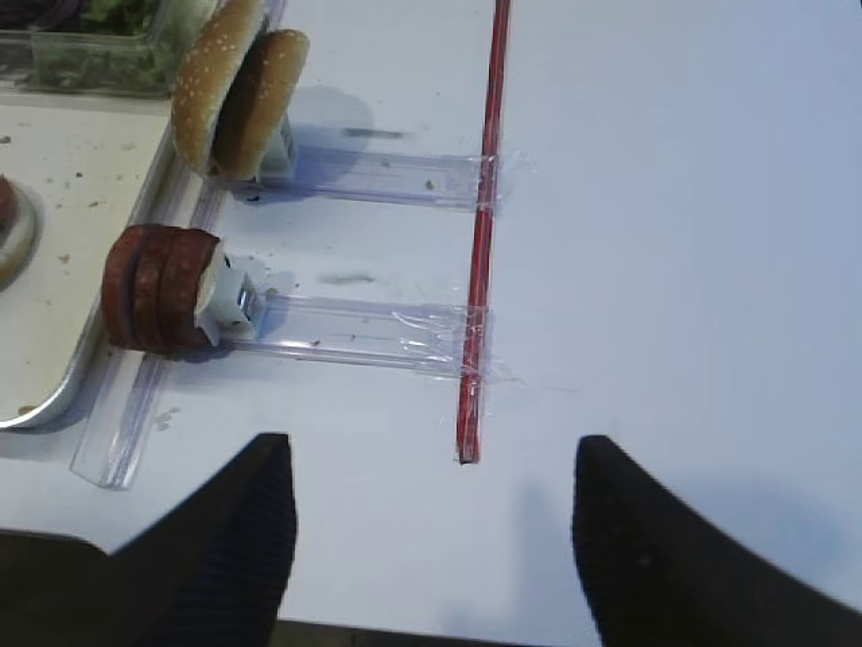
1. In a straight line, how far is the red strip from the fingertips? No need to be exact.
It measures 265 millimetres.
